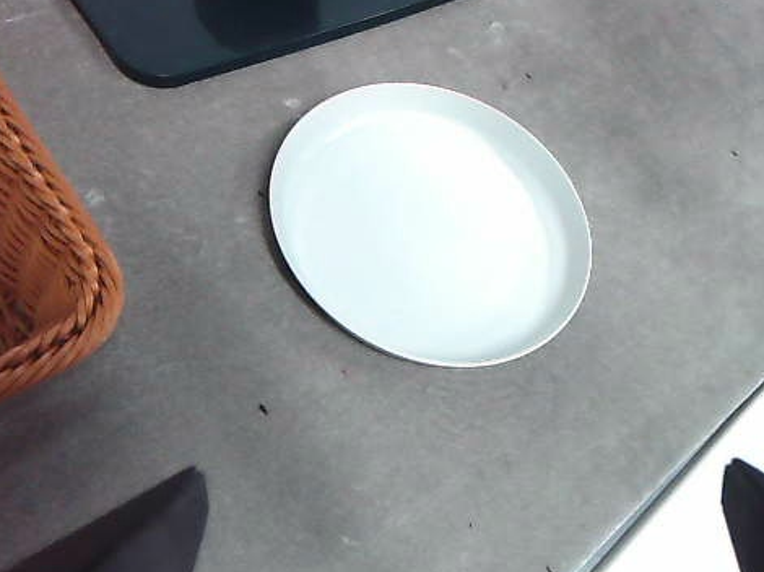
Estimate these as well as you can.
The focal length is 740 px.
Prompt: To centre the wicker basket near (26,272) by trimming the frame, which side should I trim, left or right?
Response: right

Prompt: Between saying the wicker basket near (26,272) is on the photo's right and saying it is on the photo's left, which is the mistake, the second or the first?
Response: the first

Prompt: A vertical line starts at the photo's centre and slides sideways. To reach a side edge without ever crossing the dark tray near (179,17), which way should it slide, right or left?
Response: right

